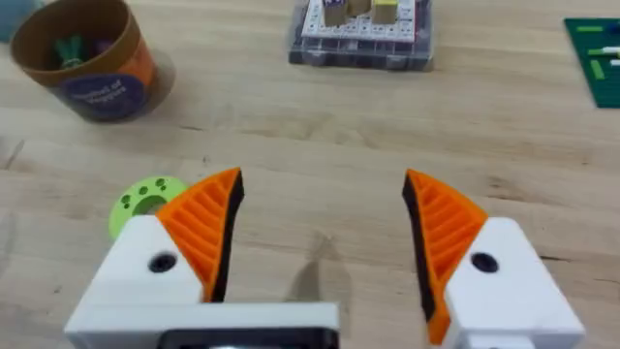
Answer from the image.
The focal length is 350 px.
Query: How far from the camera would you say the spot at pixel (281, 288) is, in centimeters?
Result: The depth is 29 cm.
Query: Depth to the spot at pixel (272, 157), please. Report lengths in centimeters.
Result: Somewhere near 35 cm.
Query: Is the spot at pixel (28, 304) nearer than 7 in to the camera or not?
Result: no
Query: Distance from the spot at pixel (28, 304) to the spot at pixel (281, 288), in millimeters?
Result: Somewhere around 217 mm.
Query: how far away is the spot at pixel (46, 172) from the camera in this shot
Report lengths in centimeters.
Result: It's about 36 cm away.
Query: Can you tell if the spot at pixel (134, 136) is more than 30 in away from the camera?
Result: no
